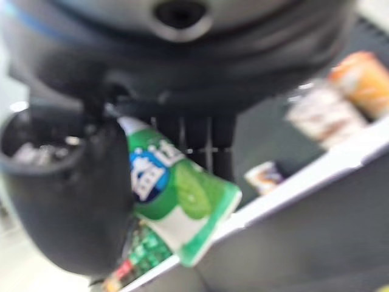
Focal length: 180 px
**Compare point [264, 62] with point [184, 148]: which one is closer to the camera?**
Point [264, 62]

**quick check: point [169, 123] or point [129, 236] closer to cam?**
Point [129, 236]

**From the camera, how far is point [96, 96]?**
6.3 centimetres

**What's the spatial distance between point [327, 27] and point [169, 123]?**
9.2 centimetres

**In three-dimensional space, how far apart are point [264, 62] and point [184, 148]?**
8.5 centimetres

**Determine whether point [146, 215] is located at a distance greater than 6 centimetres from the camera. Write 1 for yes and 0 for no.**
1

